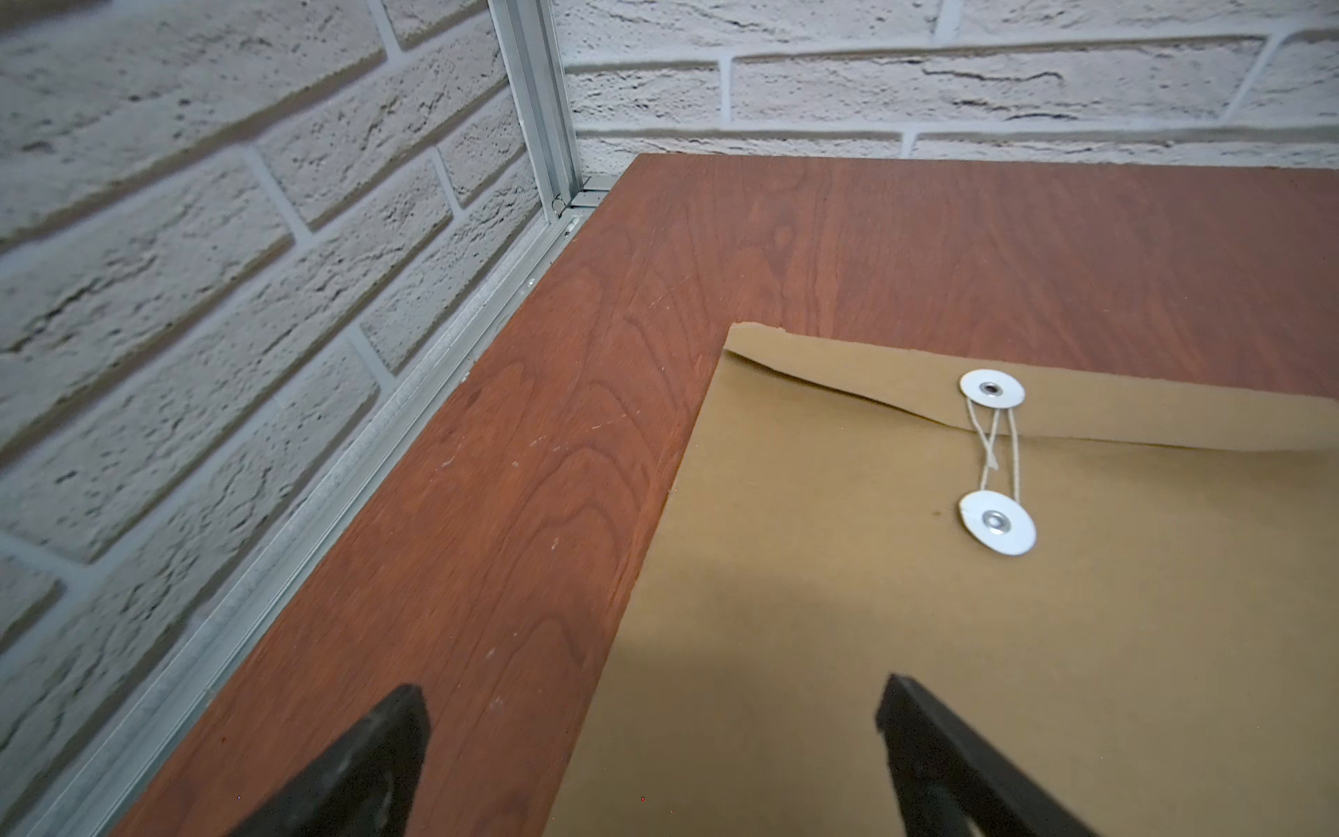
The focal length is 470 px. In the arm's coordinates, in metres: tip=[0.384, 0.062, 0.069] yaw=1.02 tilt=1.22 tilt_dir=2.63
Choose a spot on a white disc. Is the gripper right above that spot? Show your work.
White disc: at (997, 521)
Going straight down, the gripper lands at: (679, 759)
Offset right in the picture: about 0.117 m
Offset up in the picture: about 0.065 m
Picture right, in the arm's axes = (cos(yaw), sin(yaw)) = (cos(1.02), sin(1.02)) = (0.523, 0.852)
Picture up, in the arm's axes = (-sin(yaw), cos(yaw)) = (-0.852, 0.523)
Move = offset right * picture right + offset up * picture up = 0.117 * (0.523, 0.852) + 0.065 * (-0.852, 0.523) = (0.006, 0.134) m
Goal = tip + move = (0.384, 0.062) + (0.006, 0.134) = (0.390, 0.196) m
Length of the move = sqrt(0.006^2 + 0.134^2) = 0.134 m
Lined up (within 0.02 m)? 0.134 >= 0.02, so no
